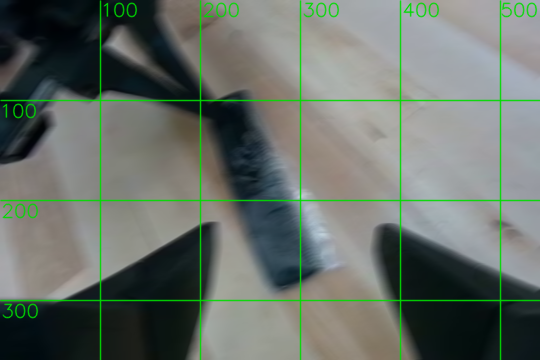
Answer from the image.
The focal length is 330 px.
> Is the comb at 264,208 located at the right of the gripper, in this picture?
no
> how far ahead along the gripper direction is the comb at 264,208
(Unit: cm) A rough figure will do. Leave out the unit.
7
